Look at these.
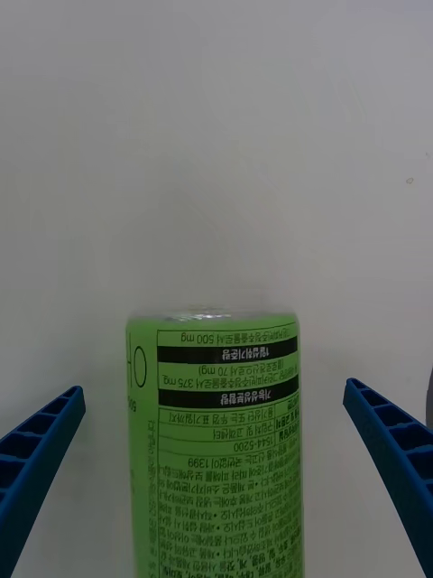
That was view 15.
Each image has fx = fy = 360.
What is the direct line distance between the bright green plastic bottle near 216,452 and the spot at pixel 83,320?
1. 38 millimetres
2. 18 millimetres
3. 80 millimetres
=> 3
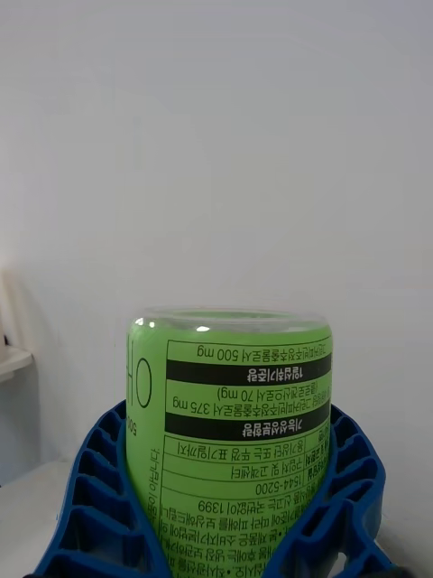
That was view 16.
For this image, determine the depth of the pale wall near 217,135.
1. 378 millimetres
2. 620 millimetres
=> 1
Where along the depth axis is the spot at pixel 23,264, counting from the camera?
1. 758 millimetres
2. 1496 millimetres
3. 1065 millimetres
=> 1
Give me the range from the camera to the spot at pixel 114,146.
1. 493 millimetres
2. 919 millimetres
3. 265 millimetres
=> 1
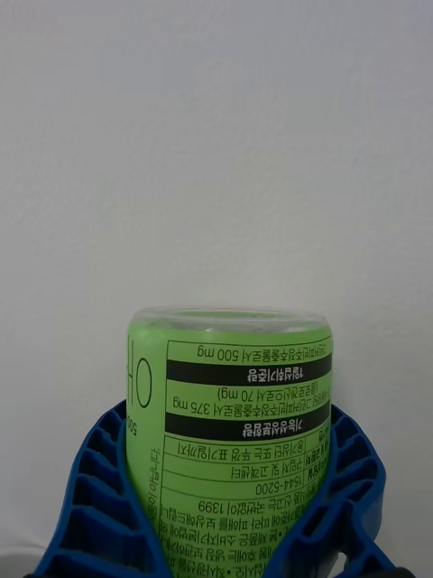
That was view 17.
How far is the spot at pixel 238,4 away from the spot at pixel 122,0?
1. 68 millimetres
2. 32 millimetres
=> 1
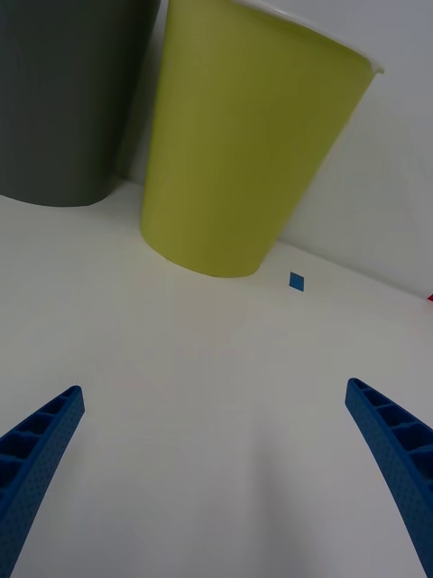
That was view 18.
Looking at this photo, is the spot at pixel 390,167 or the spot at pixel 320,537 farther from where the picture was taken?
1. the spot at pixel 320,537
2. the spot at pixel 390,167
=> 2
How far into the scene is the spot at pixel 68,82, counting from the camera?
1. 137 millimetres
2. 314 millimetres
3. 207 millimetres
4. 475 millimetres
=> 2
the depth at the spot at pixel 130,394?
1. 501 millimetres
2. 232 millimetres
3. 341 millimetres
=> 2
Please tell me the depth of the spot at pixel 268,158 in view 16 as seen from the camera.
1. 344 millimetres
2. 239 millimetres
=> 1
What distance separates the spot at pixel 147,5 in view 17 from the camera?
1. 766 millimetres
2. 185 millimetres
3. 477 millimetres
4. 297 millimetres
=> 2
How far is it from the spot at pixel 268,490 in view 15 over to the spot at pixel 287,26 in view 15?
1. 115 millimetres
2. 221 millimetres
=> 2
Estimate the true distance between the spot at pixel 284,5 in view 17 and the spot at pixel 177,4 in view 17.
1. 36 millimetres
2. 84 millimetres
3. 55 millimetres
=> 3
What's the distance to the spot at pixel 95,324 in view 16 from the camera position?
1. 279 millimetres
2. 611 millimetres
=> 2
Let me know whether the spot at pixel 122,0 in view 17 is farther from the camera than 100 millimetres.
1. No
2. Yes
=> 2
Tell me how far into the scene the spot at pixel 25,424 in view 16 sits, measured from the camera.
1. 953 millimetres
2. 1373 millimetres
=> 1
